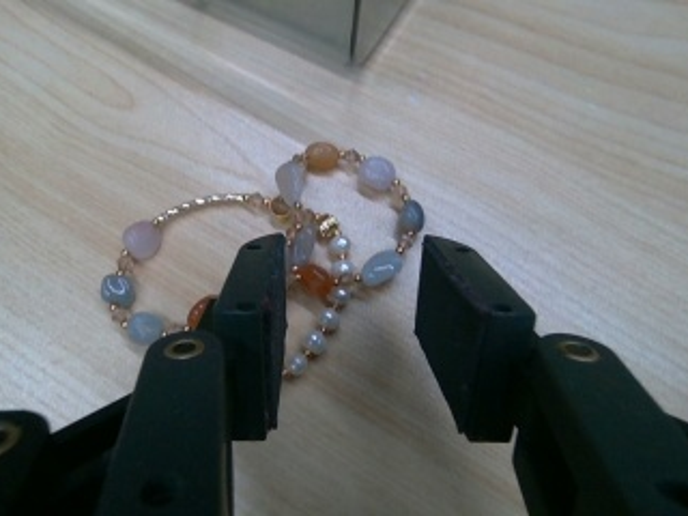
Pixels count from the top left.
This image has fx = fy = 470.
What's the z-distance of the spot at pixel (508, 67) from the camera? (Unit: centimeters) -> approx. 15.2 centimeters
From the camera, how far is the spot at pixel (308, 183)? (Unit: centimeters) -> approx. 13.4 centimeters
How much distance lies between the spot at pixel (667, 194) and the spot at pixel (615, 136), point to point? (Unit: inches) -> approx. 0.9 inches
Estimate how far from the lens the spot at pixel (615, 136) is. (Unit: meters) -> approx. 0.145 meters
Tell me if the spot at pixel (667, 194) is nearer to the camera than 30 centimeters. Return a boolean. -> true
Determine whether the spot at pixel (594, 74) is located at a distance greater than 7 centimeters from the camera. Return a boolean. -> true
